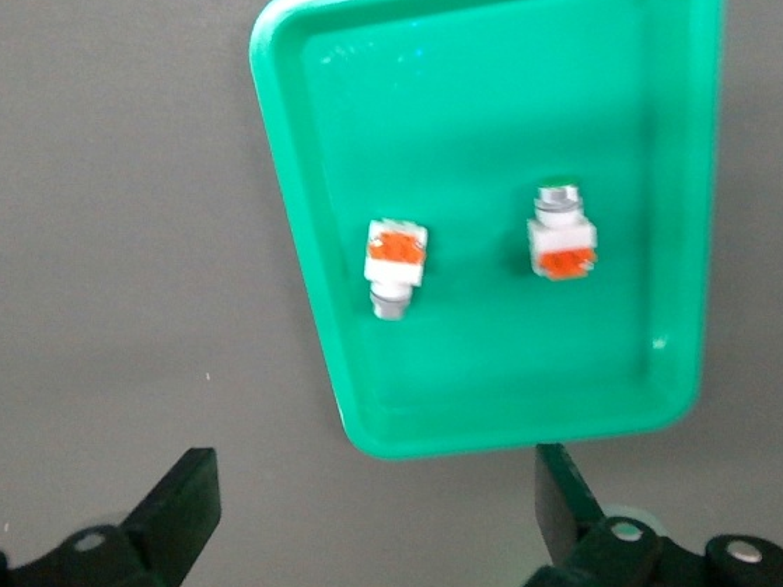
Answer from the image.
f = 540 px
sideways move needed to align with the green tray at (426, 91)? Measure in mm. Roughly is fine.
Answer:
Right by 18 millimeters.
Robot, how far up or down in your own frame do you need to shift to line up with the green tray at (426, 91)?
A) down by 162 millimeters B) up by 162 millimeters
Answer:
B
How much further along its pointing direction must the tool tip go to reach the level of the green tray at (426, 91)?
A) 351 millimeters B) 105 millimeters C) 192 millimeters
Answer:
C
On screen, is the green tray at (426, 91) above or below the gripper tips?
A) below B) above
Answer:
B
